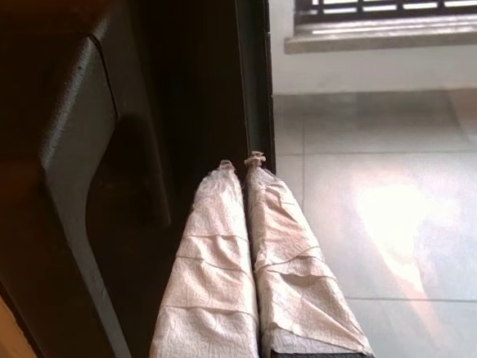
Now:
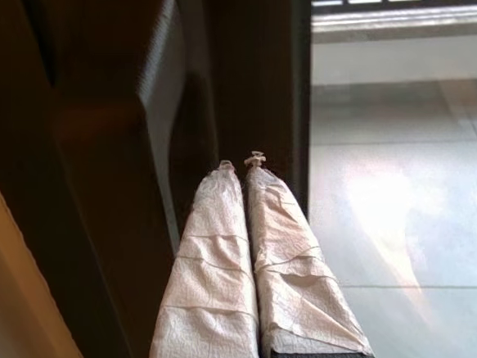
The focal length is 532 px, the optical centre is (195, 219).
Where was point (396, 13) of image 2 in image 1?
[411, 21]
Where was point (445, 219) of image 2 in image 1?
[458, 231]
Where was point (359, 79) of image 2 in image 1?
[372, 87]
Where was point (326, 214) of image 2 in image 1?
[331, 223]
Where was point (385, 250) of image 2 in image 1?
[396, 262]
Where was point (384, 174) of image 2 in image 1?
[396, 184]
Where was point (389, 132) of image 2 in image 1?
[403, 141]
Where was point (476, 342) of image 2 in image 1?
out of view
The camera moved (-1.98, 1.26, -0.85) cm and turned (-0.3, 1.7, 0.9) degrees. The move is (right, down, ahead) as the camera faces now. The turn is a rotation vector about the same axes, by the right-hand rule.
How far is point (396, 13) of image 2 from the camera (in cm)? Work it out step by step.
In image 1: (411, 21)
Lens distortion: small
Without the rotation = (411, 21) rotated by (0.3, -1.7, -0.9) degrees = (390, 17)
Parallax in x = 390 - 396 = -6 px, too small to triangulate
Depth by eye: about 149.8 cm
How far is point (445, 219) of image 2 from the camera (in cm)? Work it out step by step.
In image 1: (458, 231)
Lens distortion: small
Without the rotation = (458, 231) rotated by (0.3, -1.7, -0.9) degrees = (439, 224)
Parallax in x = 439 - 445 = -6 px, too small to triangulate
Depth by eye: about 137.8 cm
